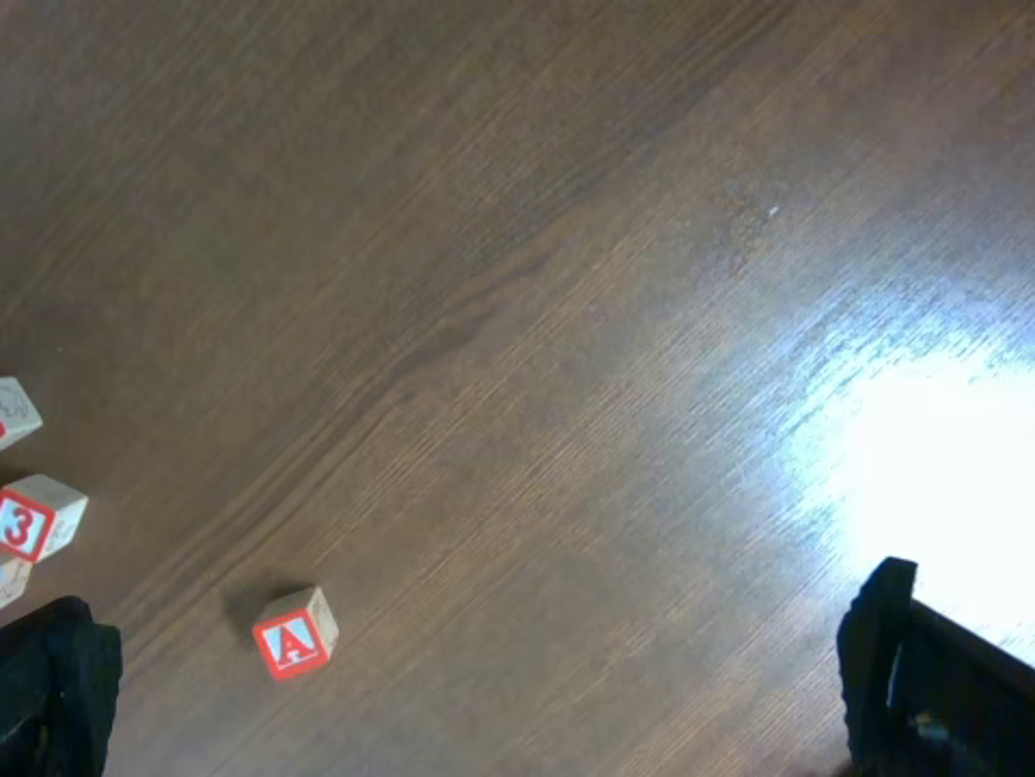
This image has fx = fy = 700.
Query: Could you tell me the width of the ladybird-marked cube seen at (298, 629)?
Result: 0.038 m, roughly.
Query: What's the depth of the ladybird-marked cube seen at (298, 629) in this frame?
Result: 0.346 m or so.
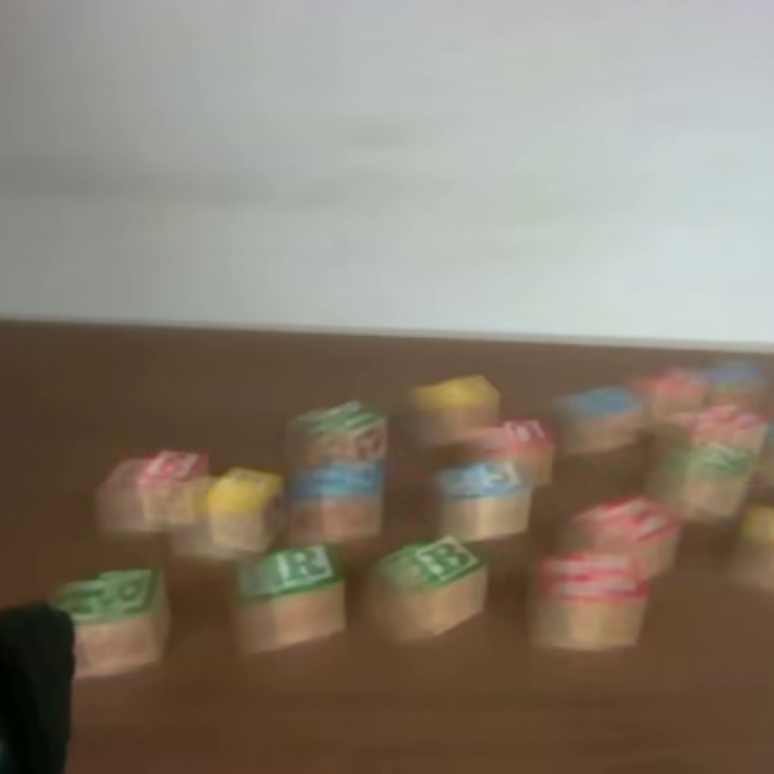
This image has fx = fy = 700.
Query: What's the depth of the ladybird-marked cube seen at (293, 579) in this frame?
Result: 0.321 m or so.
